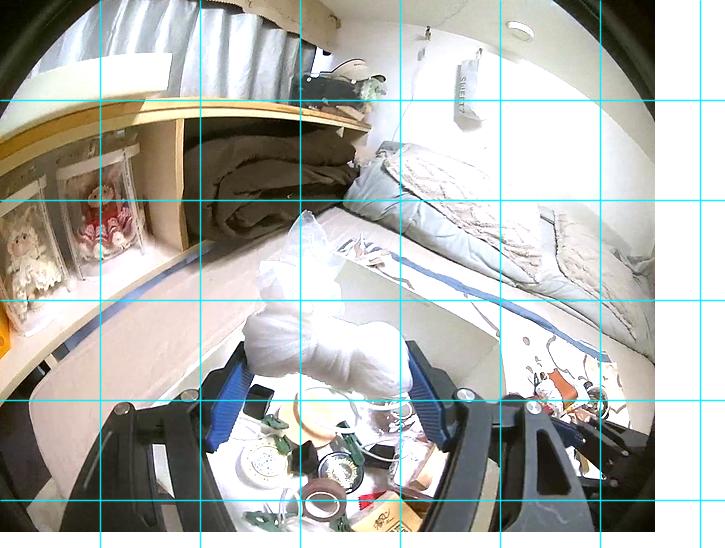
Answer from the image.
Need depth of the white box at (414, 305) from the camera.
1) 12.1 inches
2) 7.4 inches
1) 12.1 inches

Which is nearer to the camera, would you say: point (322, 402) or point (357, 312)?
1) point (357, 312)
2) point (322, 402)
2) point (322, 402)

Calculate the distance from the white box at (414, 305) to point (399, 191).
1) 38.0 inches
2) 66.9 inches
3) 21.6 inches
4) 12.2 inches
3) 21.6 inches

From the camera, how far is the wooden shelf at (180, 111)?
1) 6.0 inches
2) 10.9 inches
2) 10.9 inches

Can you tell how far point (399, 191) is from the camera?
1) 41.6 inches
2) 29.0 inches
2) 29.0 inches

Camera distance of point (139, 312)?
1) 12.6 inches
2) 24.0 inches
1) 12.6 inches

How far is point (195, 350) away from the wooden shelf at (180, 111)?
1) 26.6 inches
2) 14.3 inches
2) 14.3 inches

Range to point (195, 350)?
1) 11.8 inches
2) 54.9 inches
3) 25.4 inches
1) 11.8 inches

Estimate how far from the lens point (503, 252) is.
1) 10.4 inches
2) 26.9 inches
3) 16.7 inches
2) 26.9 inches

